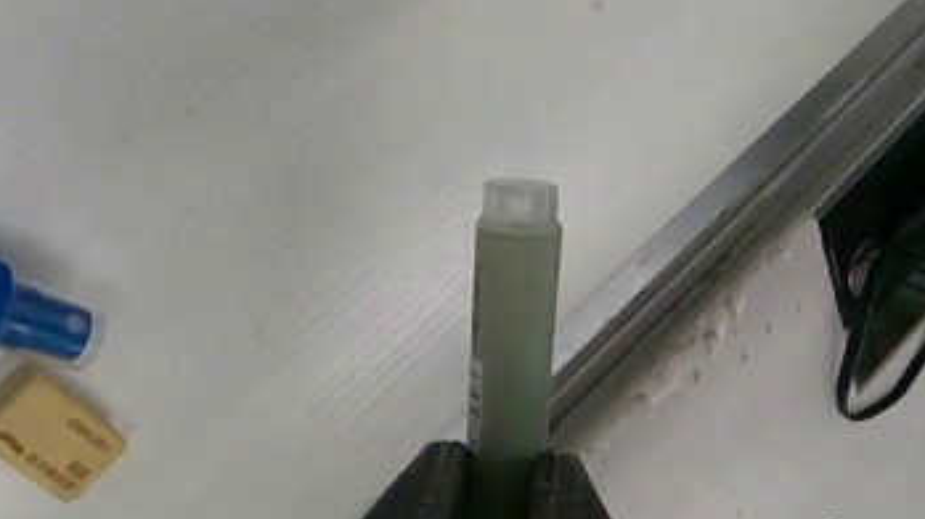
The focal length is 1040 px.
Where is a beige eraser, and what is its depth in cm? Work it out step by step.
Pixel: (30, 419)
Edges: (16, 467), (73, 397)
Size in pixels = sqrt((73 - 16)**2 + (467 - 397)**2) = 90 px
Actual size ~ 2.2 cm
Distance = focal length * actual size / size in pixels = 1040 * 2.2 / 90 = 25.4 cm
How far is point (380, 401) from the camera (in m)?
0.34
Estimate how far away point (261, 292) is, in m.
0.29
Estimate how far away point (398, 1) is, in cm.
29.1
